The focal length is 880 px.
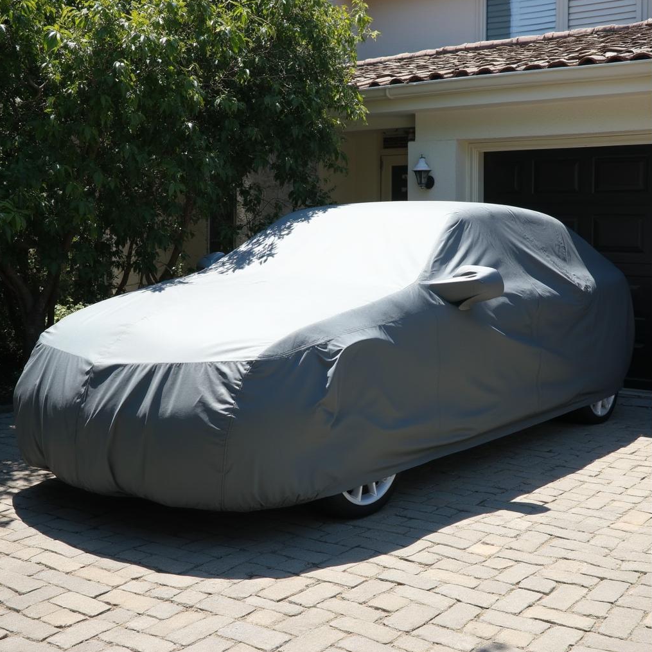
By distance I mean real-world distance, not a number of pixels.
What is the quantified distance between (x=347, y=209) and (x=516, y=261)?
1249 mm

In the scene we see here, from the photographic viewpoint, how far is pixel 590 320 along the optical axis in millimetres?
6601

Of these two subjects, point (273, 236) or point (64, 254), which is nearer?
point (273, 236)

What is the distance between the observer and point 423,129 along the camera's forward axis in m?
9.88

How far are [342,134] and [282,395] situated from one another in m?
7.01

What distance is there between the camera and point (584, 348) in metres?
6.50

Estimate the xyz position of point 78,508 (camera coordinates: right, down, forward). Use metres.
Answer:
(-1.42, 1.04, 5.04)

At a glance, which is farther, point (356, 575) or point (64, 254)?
point (64, 254)

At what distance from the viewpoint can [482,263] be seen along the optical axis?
226 inches

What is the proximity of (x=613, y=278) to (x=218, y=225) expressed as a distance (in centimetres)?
418

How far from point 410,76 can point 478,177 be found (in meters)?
1.36

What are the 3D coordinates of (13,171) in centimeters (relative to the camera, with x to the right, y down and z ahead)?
(-245, -121, 689)

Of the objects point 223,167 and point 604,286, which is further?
point 223,167

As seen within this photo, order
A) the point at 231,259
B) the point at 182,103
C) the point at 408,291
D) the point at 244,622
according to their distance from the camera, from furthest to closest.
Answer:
the point at 182,103 → the point at 231,259 → the point at 408,291 → the point at 244,622

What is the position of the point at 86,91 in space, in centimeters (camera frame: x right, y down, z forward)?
(-193, -189, 710)

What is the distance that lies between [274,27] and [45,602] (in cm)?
590

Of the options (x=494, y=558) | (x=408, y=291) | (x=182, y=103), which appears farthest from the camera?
(x=182, y=103)

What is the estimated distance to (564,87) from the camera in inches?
336

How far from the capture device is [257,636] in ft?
11.2

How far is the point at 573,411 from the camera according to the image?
274 inches

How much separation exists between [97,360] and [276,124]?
467 cm

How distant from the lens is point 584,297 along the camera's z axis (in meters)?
6.55

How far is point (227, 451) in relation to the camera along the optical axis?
166 inches
